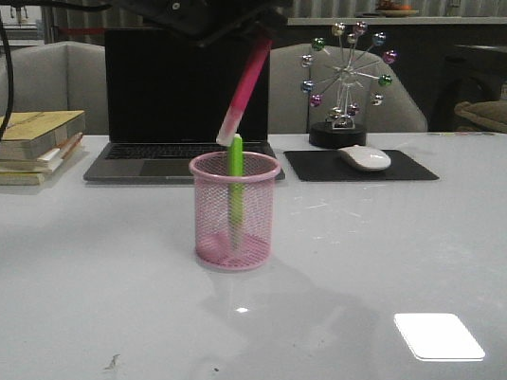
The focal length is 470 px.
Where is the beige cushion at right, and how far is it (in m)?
(493, 114), 1.562 m
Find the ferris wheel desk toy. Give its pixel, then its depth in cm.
(329, 82), 112.3 cm
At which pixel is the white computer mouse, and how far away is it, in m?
(369, 158), 0.731 m
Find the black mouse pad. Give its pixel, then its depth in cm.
(350, 163), 73.8 cm
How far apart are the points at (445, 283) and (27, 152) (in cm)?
56.2
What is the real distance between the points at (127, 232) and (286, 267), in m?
0.20
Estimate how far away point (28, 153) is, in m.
0.68
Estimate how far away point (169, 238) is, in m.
0.54
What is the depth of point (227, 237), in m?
0.45
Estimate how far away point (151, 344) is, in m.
0.37
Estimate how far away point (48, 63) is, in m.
1.23
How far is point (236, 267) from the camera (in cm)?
45.8
